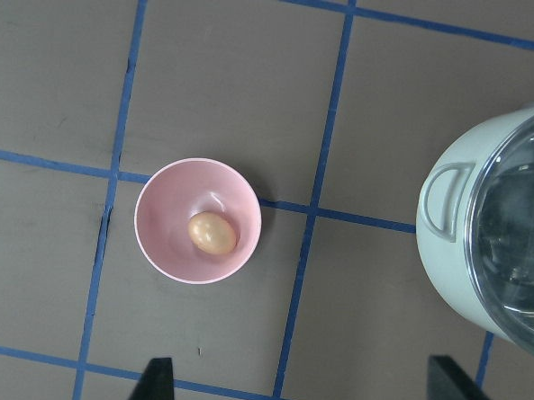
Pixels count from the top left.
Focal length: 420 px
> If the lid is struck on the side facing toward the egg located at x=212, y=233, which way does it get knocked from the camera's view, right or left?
Right.
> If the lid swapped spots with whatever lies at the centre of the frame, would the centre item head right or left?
Right.
